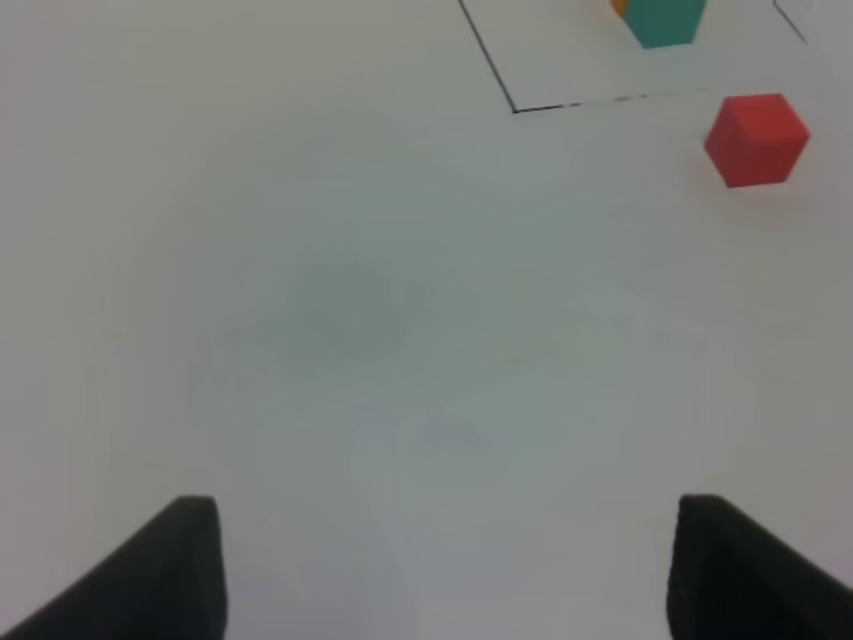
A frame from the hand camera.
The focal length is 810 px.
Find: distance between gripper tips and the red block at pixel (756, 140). about 41.3 cm
